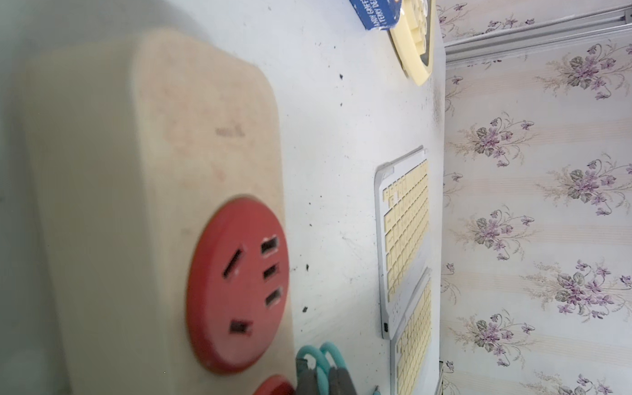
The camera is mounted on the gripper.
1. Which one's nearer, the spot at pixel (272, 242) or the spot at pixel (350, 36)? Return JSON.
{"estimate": "spot at pixel (272, 242)"}
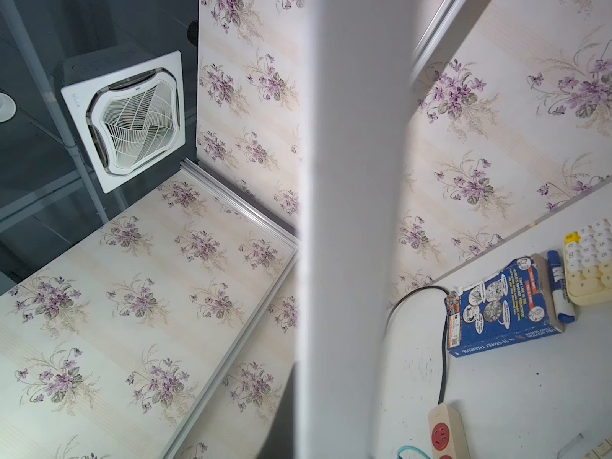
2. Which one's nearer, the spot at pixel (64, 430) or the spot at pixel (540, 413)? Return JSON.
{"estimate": "spot at pixel (540, 413)"}
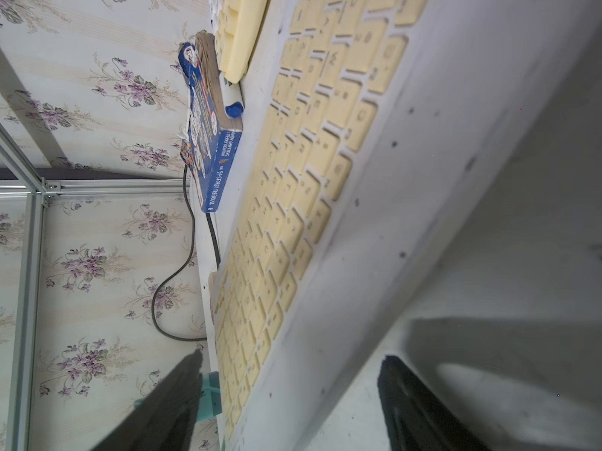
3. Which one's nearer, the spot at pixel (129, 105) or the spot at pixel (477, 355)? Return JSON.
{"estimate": "spot at pixel (477, 355)"}
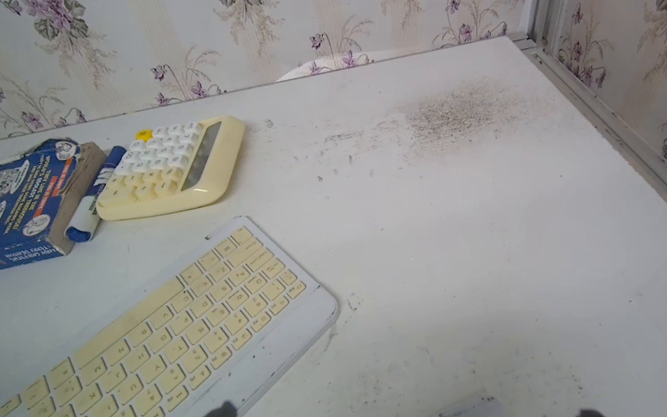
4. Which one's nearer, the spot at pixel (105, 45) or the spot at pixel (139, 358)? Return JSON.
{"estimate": "spot at pixel (139, 358)"}
